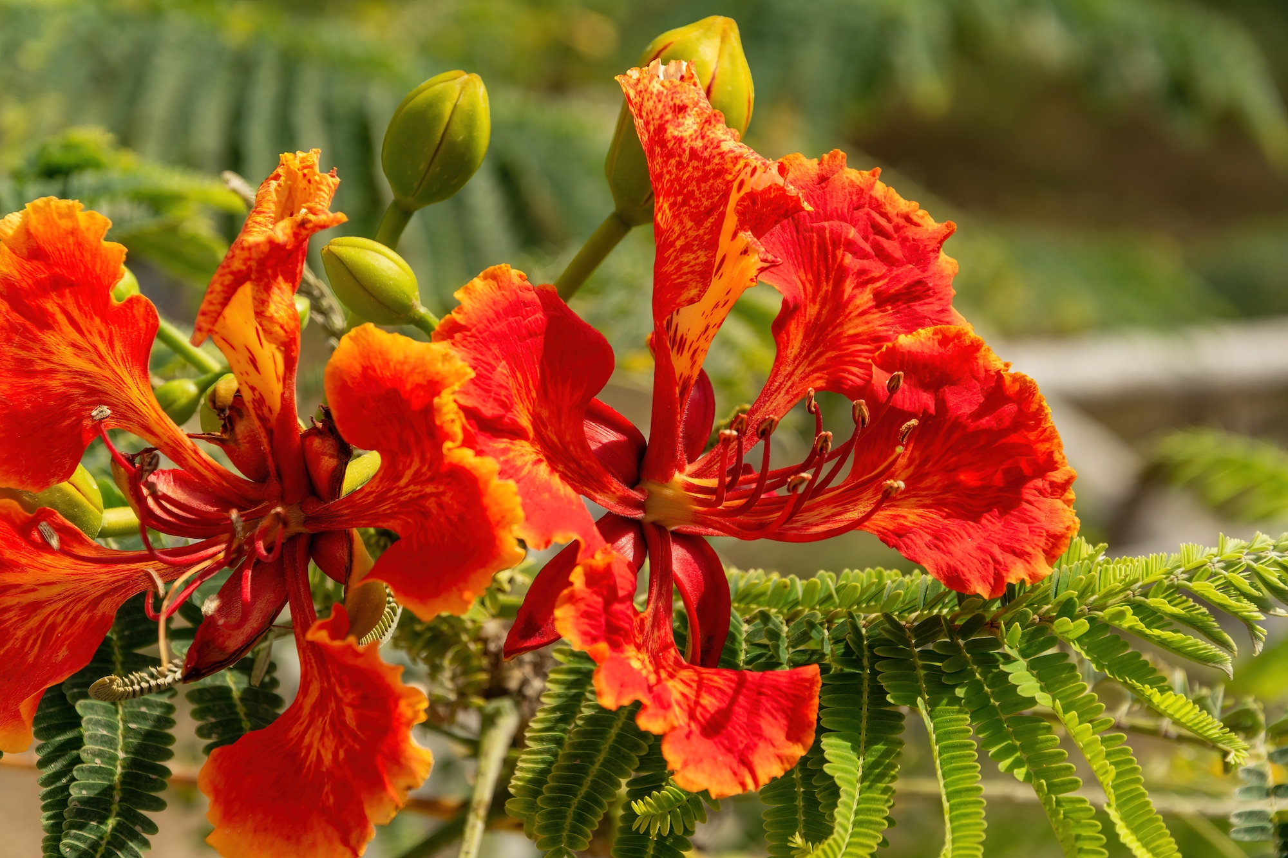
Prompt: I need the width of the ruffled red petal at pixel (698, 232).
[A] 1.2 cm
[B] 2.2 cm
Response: B

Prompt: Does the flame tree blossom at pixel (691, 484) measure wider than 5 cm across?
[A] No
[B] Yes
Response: B

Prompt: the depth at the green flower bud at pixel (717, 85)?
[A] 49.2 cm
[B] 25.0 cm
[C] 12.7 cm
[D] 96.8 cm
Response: B

